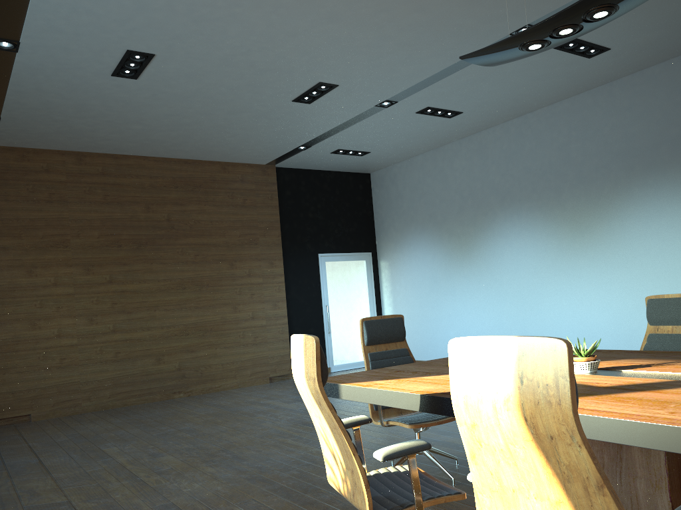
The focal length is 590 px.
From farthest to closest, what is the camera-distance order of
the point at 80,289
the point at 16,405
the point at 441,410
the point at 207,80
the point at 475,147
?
the point at 475,147 → the point at 80,289 → the point at 16,405 → the point at 207,80 → the point at 441,410

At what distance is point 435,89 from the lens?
7112 mm

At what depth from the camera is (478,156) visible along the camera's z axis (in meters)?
9.18

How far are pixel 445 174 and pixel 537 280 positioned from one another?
8.19ft

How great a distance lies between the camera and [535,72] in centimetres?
679

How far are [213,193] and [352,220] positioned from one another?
282cm

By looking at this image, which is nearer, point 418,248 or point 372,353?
point 372,353

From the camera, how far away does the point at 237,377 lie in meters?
9.53

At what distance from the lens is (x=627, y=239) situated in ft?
23.8

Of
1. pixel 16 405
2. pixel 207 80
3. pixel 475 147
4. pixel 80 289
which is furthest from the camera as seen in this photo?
pixel 475 147

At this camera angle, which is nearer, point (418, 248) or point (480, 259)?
point (480, 259)

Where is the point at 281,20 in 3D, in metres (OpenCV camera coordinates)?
(-0.51, -2.26, 5.09)

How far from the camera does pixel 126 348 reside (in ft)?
28.2

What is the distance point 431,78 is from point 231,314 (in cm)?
490

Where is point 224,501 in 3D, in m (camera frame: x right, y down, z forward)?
(-0.76, 1.45, 3.88)

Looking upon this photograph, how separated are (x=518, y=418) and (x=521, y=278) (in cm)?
746

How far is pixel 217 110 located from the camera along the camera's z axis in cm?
721

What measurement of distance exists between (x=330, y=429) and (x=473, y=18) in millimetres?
4356

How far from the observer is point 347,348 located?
10913 millimetres

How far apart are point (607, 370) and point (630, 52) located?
16.0 feet

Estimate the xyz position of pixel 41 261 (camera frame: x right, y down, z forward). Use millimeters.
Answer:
(-4092, -286, 8064)

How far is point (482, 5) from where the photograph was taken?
16.8 ft

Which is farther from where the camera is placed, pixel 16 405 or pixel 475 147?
pixel 475 147
